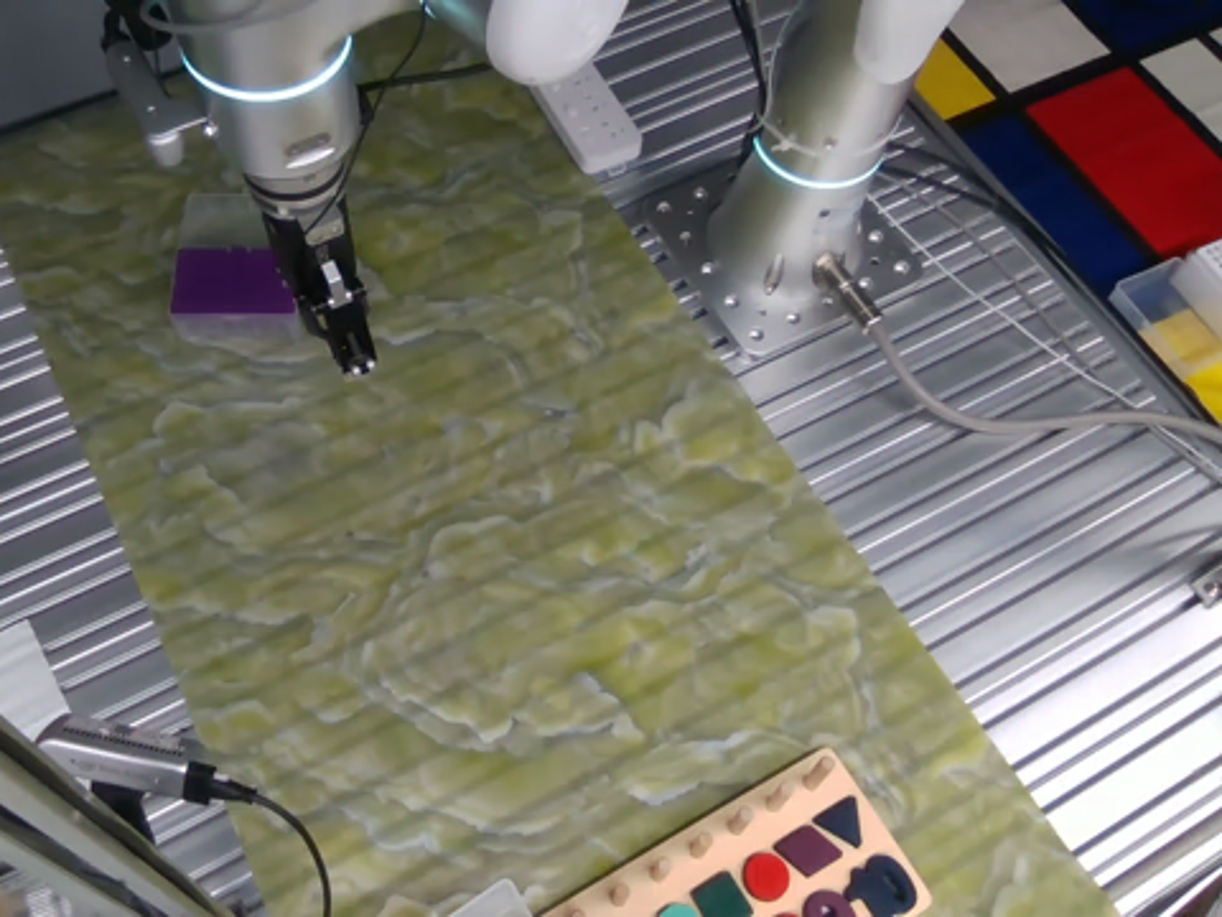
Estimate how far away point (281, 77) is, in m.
0.670
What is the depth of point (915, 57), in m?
0.960
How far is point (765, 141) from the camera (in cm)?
108.1
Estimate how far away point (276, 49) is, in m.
0.652
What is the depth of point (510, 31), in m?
0.619
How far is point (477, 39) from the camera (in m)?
0.642
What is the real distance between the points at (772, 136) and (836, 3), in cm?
16.3
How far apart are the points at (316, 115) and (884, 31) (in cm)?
46.5
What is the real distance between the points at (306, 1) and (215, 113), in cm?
10.8
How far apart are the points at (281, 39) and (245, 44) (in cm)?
2.0
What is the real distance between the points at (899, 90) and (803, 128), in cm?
8.5
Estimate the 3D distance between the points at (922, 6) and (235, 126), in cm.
53.4
